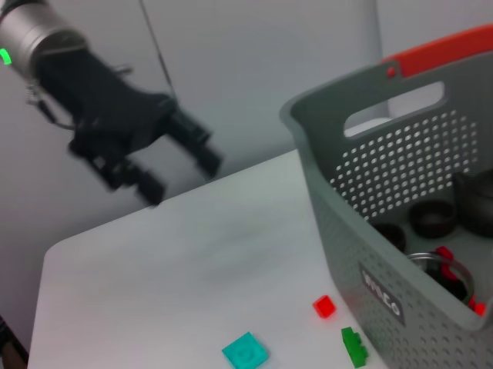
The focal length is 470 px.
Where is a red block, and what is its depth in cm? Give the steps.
Position in the image: (324, 306)
Edge pixels: (319, 299), (330, 315)
Apparent size = √((330 - 319)² + (315 - 299)²) = 19 px
Actual size ≈ 1.9 cm
Distance from the camera = focal length · actual size / apparent size = 470 · 1.9 / 19 = 47.0 cm
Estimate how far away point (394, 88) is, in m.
0.46
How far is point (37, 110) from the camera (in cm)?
66.5
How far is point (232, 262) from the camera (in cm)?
56.6
